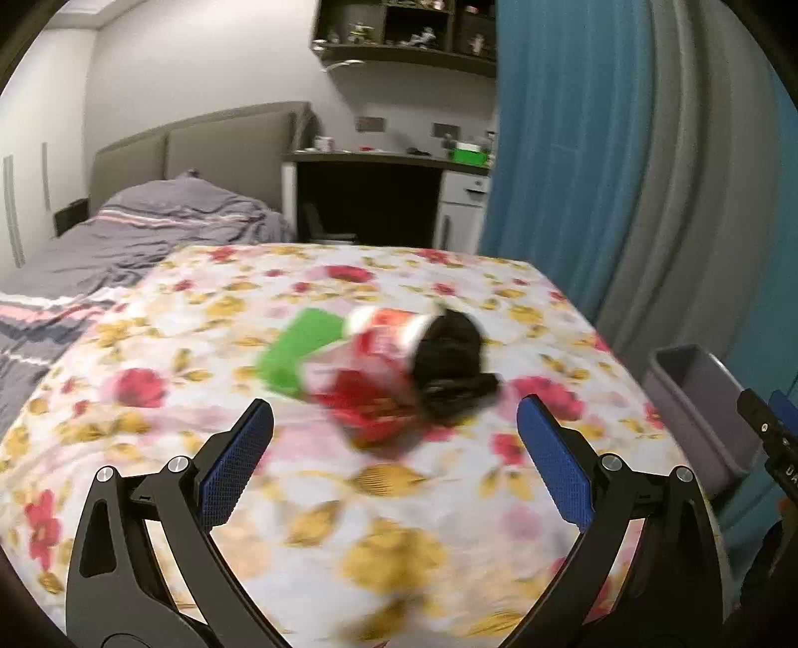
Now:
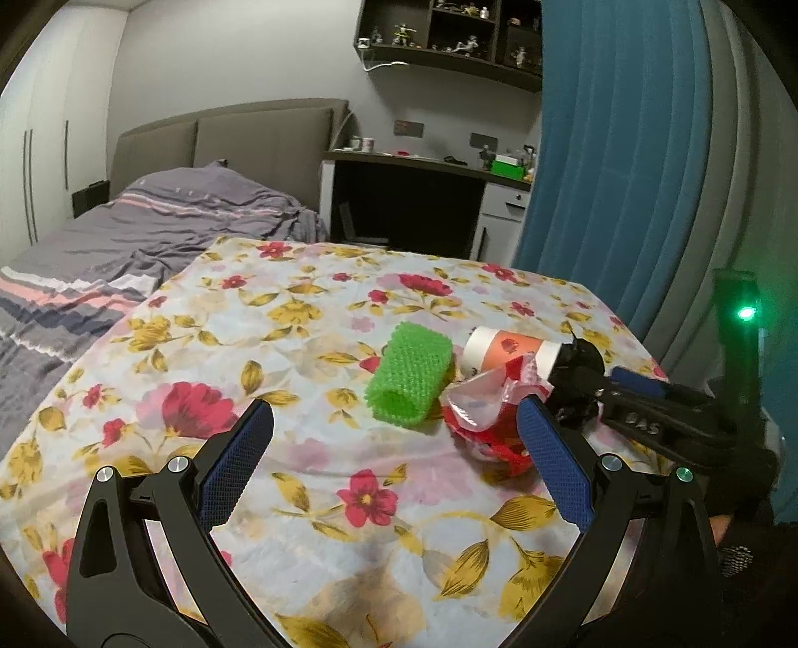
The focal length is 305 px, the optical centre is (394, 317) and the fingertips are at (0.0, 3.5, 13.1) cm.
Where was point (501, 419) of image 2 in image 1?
[339, 384]
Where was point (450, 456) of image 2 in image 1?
[321, 422]
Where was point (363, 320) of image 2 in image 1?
[281, 309]
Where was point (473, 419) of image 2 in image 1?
[316, 385]
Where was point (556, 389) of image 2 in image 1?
[421, 359]
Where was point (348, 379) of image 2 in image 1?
[253, 358]
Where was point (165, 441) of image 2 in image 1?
[115, 412]
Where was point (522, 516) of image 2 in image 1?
[379, 483]
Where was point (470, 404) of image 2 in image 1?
[315, 371]
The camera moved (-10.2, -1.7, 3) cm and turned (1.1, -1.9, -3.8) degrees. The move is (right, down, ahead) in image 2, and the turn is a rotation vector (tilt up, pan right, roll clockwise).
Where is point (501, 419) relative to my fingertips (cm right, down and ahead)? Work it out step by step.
In image 1: (339, 384)
Lens distortion: too large to triangulate
Depth ≈ 17.5 cm
Right of the camera ≈ 6.7 cm
Down from the camera ≈ 6.4 cm
From the fingertips = (right, down, depth) - fingertips = (6.7, 6.4, 17.5) - (0.0, 3.5, 13.1) = (6.7, 2.9, 4.4) cm
Between the fingers? no
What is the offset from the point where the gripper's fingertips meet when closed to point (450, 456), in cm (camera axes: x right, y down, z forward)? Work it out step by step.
In image 1: (321, 422)
Lens distortion: too large to triangulate
Depth ≈ 21.3 cm
Right of the camera ≈ 4.2 cm
Down from the camera ≈ 10.7 cm
From the fingertips = (right, down, depth) - fingertips = (4.2, 10.7, 21.3) - (0.0, 3.5, 13.1) = (4.2, 7.2, 8.2) cm
Between the fingers? no
